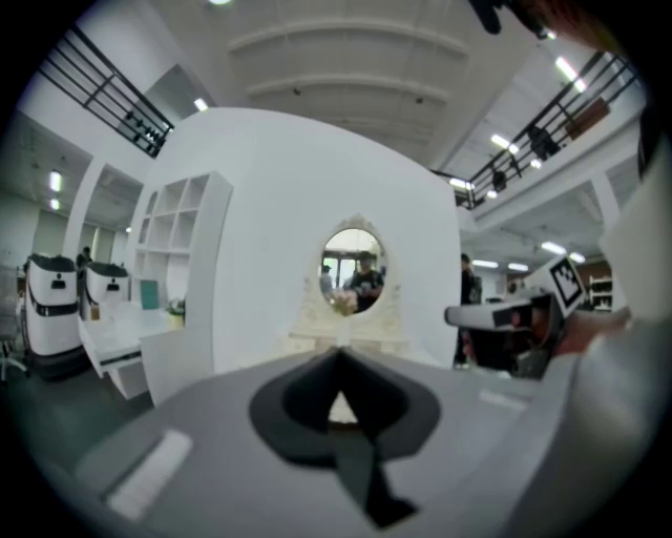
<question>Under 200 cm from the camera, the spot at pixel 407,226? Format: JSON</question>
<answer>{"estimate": true}</answer>
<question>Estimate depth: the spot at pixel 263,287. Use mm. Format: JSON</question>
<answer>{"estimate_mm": 1024}</answer>
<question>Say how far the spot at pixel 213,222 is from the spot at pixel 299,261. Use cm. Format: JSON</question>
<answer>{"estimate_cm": 73.2}</answer>
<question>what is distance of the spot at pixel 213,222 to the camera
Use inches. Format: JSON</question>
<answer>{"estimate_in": 38.4}</answer>
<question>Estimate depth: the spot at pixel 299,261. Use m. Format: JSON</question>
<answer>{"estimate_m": 1.036}</answer>
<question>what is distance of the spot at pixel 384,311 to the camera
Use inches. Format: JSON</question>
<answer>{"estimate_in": 37.9}</answer>
